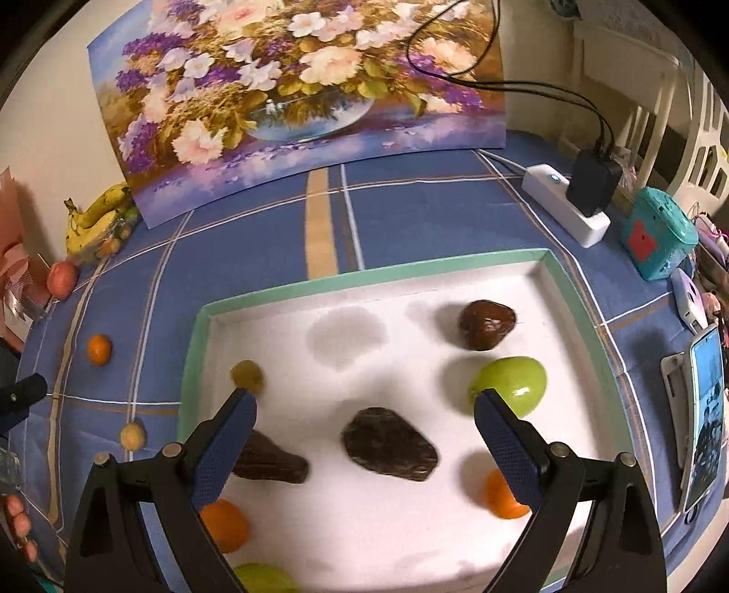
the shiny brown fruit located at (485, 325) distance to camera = 16.4 centimetres
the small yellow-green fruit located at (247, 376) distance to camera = 17.4 centimetres
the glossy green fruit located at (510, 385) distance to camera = 13.3 centimetres
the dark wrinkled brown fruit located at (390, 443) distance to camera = 13.3 centimetres
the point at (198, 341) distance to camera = 18.9 centimetres
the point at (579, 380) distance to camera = 15.6 centimetres
